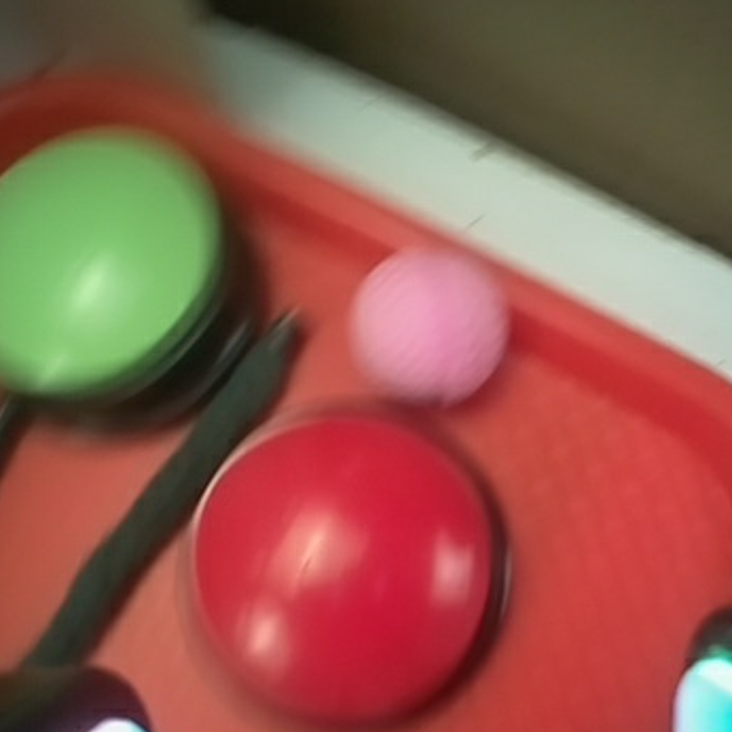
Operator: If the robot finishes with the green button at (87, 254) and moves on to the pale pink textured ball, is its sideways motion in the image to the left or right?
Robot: right
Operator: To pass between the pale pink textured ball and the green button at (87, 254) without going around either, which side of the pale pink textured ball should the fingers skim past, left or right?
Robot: left
